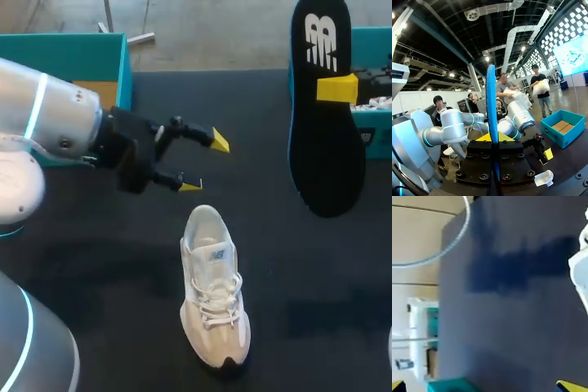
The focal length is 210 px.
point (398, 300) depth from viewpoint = 2.0 m
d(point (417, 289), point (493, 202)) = 1.8 m
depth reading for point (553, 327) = 0.4 m
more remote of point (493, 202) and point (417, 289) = point (417, 289)
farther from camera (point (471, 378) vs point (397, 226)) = point (397, 226)
